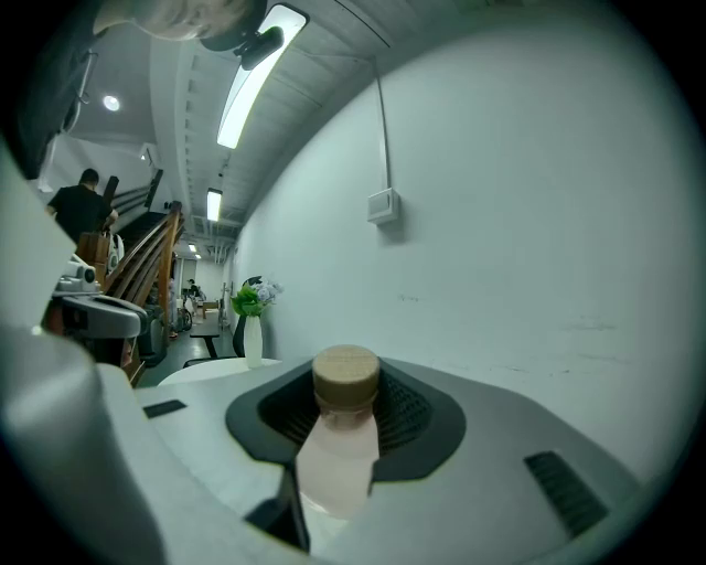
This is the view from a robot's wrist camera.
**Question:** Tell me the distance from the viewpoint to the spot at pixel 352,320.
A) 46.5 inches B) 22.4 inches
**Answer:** B)

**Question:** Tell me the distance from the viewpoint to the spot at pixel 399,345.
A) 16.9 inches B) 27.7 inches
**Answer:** A)

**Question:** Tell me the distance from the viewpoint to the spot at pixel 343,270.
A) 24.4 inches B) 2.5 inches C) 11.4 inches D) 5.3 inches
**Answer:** A)

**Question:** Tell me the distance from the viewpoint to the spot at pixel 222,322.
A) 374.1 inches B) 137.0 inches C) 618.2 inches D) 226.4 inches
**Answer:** B)

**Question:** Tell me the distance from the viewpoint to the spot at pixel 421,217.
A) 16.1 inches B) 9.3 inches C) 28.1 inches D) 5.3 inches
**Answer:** A)

